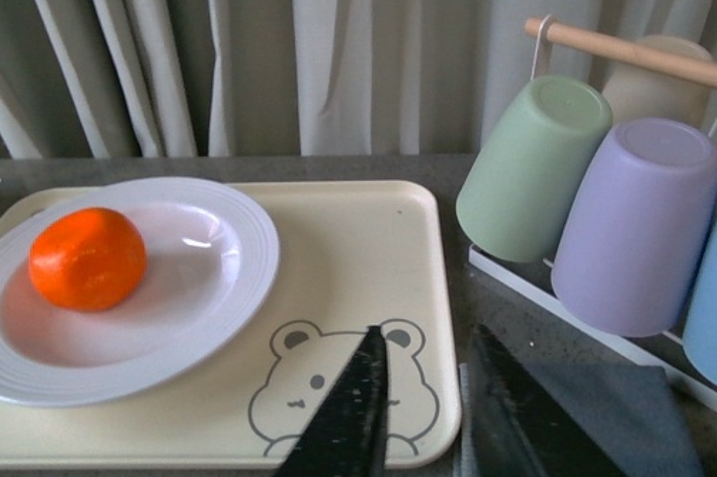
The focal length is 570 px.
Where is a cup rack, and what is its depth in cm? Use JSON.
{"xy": [657, 350], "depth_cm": 35.5}
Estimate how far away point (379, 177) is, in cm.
54.8
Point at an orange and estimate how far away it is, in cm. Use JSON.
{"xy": [87, 258], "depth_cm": 37.9}
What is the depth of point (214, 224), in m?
0.458
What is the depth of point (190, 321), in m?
0.401
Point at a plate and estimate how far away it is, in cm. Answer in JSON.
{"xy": [27, 350], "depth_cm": 36.1}
